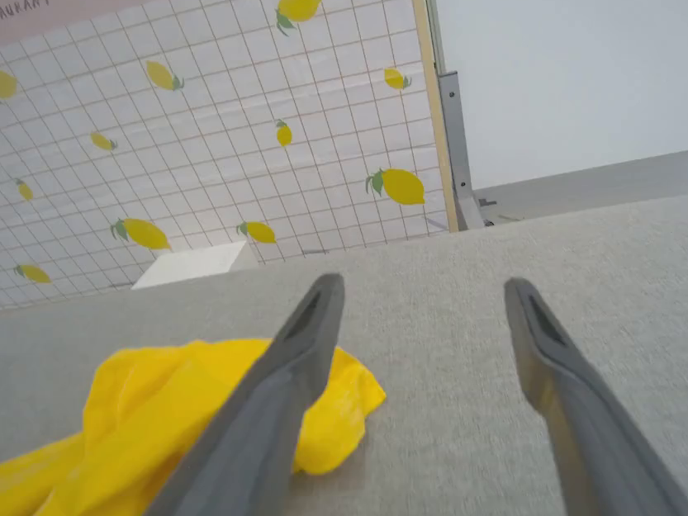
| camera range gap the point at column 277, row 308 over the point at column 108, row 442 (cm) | 15.3 |
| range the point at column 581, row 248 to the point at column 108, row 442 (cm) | 29.8 |
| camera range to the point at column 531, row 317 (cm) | 8.6 |
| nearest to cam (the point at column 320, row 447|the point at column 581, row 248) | point at column 320, row 447 |
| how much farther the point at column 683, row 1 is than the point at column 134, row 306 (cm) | 31.0 |
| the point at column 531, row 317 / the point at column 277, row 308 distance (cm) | 25.3 |
